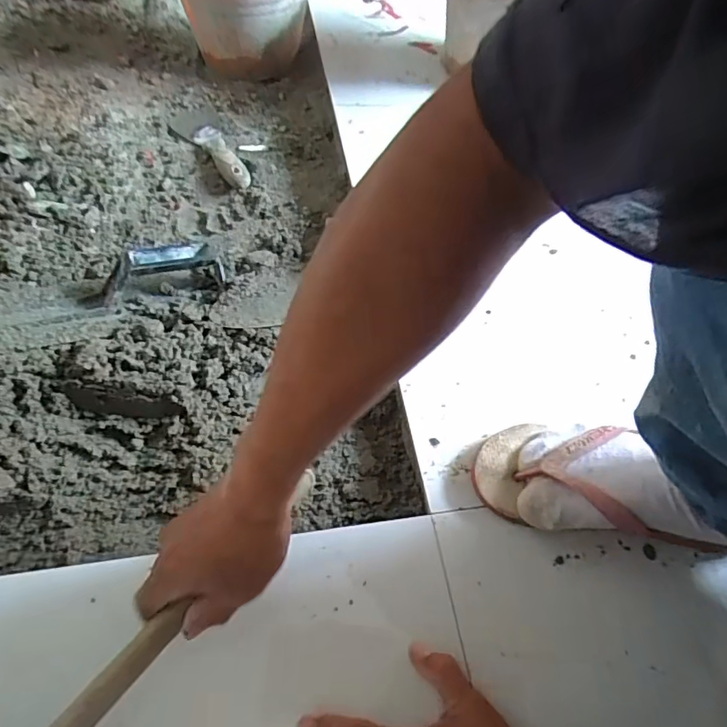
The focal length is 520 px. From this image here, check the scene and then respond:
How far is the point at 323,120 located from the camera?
0.806m

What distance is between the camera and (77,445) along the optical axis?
46.1cm

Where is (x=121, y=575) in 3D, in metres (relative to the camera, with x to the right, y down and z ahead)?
(-0.183, 0.160, 0.393)

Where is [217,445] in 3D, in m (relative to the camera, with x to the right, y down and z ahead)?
(-0.135, 0.076, 0.479)

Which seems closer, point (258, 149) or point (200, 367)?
point (200, 367)

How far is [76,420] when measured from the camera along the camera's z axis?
0.470m

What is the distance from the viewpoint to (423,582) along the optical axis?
1.371 feet

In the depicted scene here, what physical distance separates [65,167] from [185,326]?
364 mm

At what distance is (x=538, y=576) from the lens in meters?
0.435

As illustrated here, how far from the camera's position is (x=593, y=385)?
543 mm

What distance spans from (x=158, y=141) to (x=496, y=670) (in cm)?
78.2

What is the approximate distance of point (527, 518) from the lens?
1.422 feet

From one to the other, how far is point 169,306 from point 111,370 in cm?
11.5

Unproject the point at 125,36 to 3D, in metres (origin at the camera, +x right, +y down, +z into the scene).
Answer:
(-0.417, -0.574, 0.912)

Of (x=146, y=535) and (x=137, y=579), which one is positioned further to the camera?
(x=146, y=535)

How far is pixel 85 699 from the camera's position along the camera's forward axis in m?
0.300

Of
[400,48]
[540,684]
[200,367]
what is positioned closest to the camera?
[540,684]

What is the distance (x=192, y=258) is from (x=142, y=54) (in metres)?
0.558

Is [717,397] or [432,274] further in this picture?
[717,397]

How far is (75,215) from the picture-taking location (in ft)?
2.158

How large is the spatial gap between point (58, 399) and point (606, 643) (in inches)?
19.87

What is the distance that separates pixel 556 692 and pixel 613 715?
0.141 feet

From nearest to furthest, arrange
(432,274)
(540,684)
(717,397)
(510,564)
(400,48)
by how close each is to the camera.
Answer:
(432,274), (717,397), (540,684), (510,564), (400,48)
